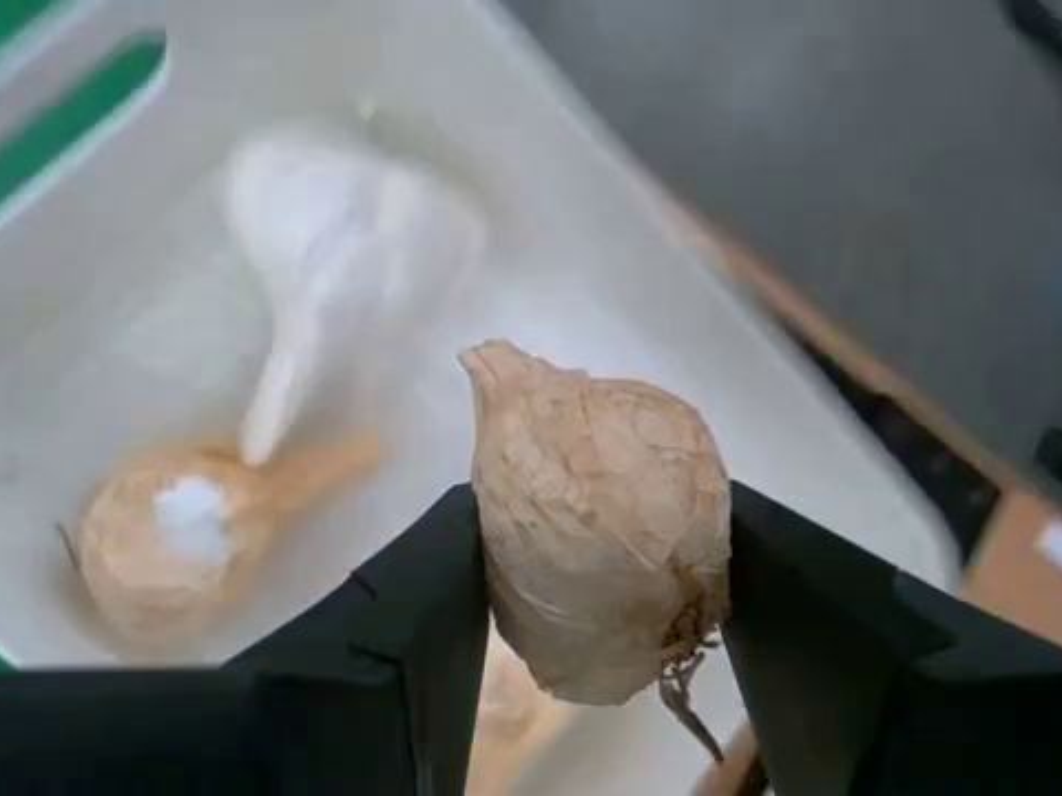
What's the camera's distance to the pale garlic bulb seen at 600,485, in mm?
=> 84
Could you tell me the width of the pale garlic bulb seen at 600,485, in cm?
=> 3.1
